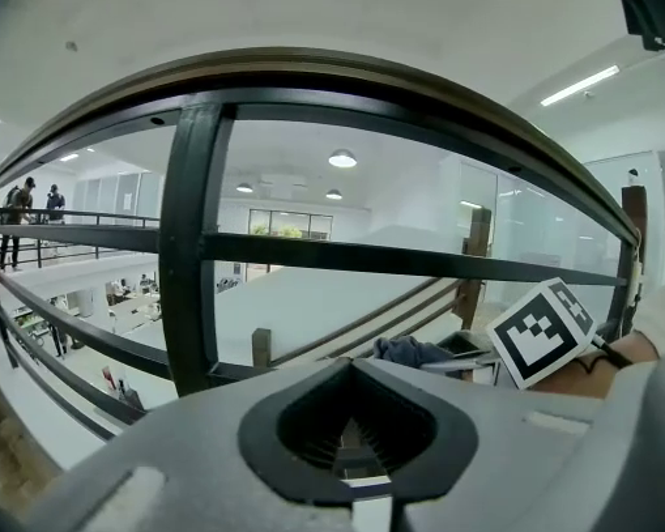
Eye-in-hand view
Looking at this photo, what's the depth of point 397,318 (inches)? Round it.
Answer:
Point 397,318 sits about 68 inches away.
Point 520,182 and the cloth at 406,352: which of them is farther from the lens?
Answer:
That would be point 520,182.
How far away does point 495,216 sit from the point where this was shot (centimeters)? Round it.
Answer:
Roughly 274 centimeters from the viewpoint.
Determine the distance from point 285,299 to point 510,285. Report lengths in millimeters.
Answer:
About 3631 millimeters apart.
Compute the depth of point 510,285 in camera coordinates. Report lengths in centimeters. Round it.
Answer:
The camera is 271 centimeters from point 510,285.
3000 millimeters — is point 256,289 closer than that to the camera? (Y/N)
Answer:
Y.
